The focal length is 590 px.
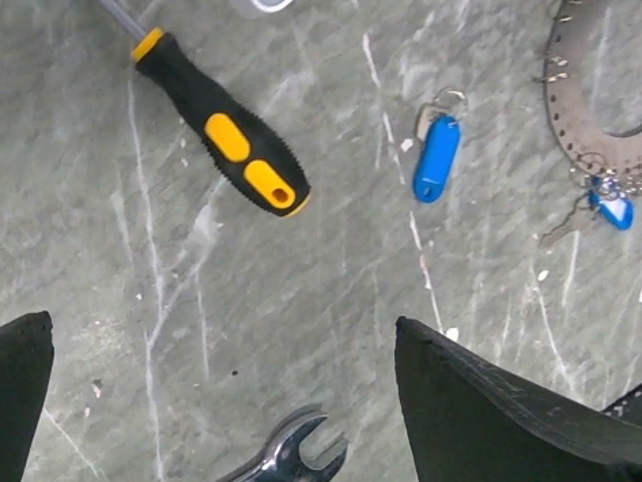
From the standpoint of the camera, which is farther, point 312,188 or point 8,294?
point 312,188

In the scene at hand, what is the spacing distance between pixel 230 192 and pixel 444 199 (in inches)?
5.18

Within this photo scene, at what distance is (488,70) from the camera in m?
0.348

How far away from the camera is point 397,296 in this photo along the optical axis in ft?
1.145

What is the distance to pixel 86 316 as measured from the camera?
263 mm

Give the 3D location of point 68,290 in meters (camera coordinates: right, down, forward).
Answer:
(-0.116, 0.023, 0.257)

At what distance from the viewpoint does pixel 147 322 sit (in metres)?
0.278

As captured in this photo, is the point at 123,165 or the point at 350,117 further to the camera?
the point at 350,117

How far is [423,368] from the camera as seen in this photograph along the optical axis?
0.126 metres

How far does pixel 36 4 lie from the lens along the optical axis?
229 mm

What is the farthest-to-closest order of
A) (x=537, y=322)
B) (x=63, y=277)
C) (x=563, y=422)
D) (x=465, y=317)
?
(x=537, y=322), (x=465, y=317), (x=63, y=277), (x=563, y=422)

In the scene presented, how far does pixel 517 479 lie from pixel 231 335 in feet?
0.755

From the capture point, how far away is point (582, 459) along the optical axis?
70 mm

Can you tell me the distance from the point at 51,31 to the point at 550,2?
278 mm

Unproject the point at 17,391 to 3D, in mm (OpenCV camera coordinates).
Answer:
(-65, 32, 117)

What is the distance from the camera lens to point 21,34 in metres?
0.228

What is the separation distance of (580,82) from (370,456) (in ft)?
0.862

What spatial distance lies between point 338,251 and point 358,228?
0.056ft

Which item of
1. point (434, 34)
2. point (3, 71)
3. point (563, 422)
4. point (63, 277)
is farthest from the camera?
point (434, 34)

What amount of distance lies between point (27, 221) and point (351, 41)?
0.179 m

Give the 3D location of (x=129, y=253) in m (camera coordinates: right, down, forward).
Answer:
(-0.090, 0.006, 0.267)

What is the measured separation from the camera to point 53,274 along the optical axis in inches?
9.92
